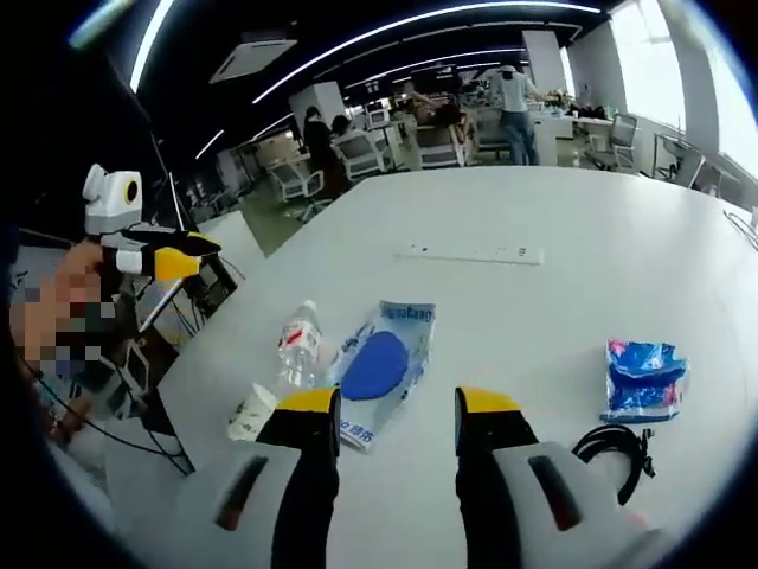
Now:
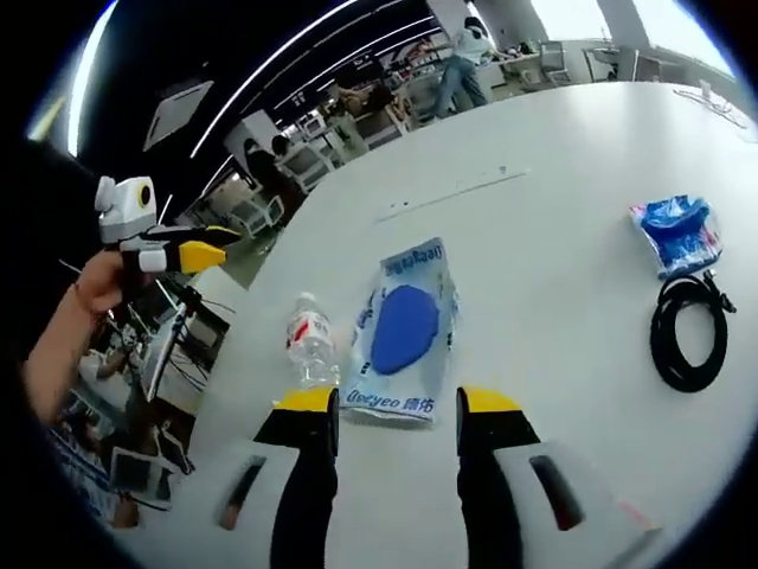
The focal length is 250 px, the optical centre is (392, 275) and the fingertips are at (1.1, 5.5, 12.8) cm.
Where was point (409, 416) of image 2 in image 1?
[351, 439]
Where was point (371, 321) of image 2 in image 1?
[353, 350]
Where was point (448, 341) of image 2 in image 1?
[402, 396]
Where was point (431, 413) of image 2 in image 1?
[368, 443]
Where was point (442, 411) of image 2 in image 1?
[377, 444]
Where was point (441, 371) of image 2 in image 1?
[388, 416]
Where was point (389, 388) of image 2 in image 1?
[346, 410]
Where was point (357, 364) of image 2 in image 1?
[328, 381]
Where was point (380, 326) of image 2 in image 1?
[358, 358]
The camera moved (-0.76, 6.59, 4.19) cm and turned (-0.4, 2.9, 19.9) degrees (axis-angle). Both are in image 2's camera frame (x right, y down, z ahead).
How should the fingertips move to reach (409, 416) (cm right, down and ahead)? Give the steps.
In image 1: (351, 439)
Lens distortion: too large to triangulate
Depth by eye ≈ 19.2 cm
Right of the camera ≈ 1.5 cm
Down from the camera ≈ 12.2 cm
Offset = (right, down, depth) − fingertips = (1.5, 12.2, 19.2) − (1.1, 5.5, 12.8) = (0.4, 6.7, 6.4) cm
Between the fingers? no
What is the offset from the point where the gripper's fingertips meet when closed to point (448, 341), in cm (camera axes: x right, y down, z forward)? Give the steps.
In image 1: (402, 396)
Lens distortion: too large to triangulate
Depth by eye ≈ 22.6 cm
Right of the camera ≈ 5.3 cm
Down from the camera ≈ 6.2 cm
Offset = (right, down, depth) − fingertips = (5.3, 6.2, 22.6) − (1.1, 5.5, 12.8) = (4.2, 0.7, 9.8) cm
Between the fingers? no
